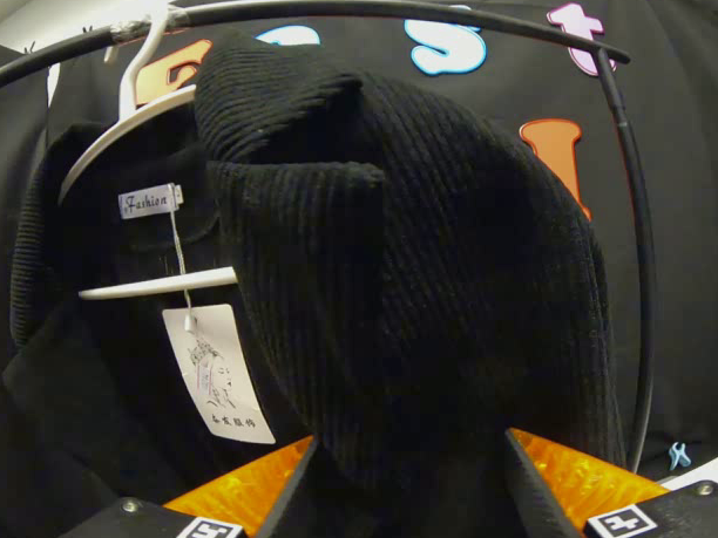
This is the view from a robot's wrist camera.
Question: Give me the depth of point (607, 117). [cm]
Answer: 79.9 centimetres or so.

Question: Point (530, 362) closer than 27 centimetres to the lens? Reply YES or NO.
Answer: YES

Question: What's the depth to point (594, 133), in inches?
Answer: Close to 31.8 inches.

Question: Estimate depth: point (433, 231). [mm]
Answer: About 114 millimetres from the camera.

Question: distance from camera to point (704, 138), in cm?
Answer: Looks like 74.4 centimetres.

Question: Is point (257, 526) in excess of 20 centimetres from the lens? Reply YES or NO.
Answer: NO

